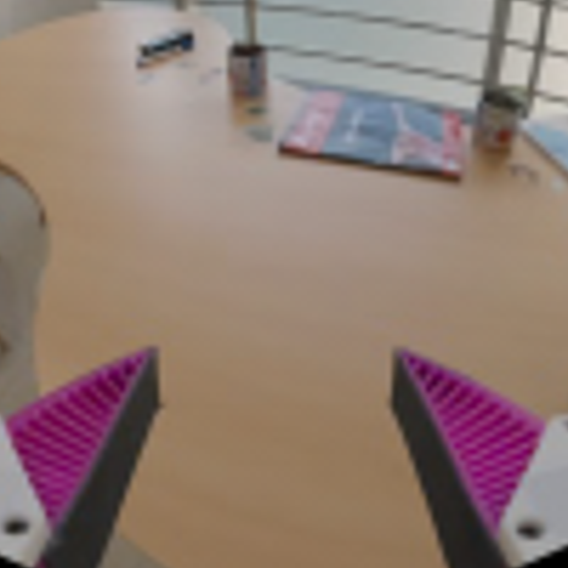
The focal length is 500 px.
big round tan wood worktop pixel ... (207, 252)
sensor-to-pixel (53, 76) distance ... 38.1 inches.
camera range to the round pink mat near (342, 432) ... No round pink mat in this image.
